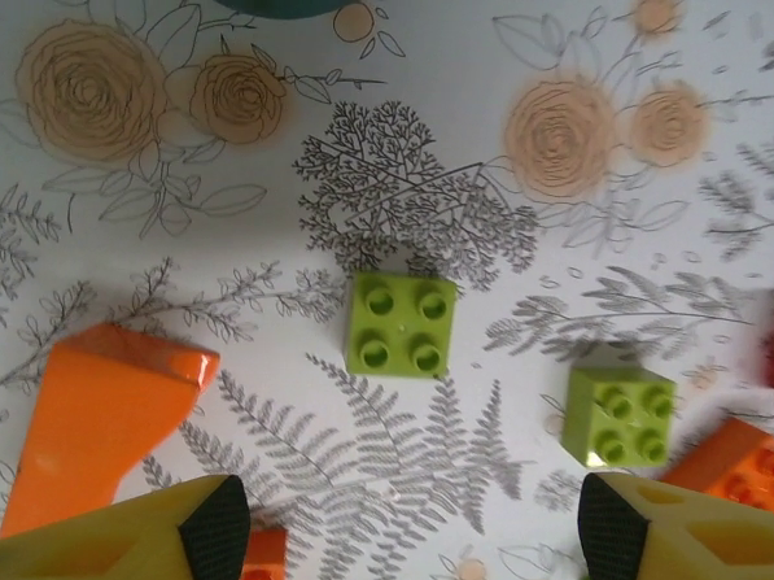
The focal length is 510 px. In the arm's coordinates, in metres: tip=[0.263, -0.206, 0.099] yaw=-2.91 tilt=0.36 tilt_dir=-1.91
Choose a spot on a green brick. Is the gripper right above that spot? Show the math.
Green brick: at (399, 323)
Spot straight below the gripper: (362, 376)
Error right in the image ≈ 0.009 m
Error up in the image ≈ 0.021 m
Image right, in the arm's axes = (cos(yaw), sin(yaw)) = (cos(-2.91), sin(-2.91)) = (-0.973, -0.230)
Image up, in the arm's axes = (-sin(yaw), cos(yaw)) = (0.230, -0.973)
Move = error right × image right + error up × image up = 0.009 × (-0.973, -0.230) + 0.021 × (0.230, -0.973) = (-0.004, -0.023) m
Target = tip + move = (0.263, -0.206) + (-0.004, -0.023) = (0.259, -0.229) m
Length of the move = √((-0.004)² + (-0.023)²) = 0.023 m
Lined up (within 0.02 m)? 0.023 ≥ 0.02, so no
